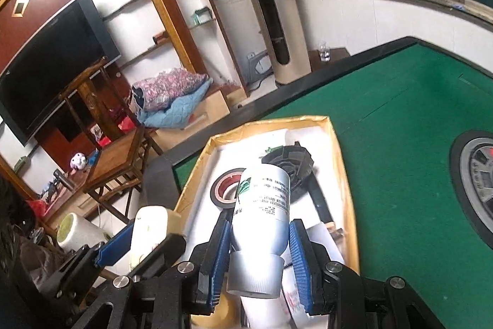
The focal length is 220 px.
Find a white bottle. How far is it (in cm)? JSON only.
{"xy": [259, 226], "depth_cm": 10.7}
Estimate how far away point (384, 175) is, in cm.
20.7
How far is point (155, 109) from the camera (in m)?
1.267
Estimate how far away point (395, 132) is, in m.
0.240
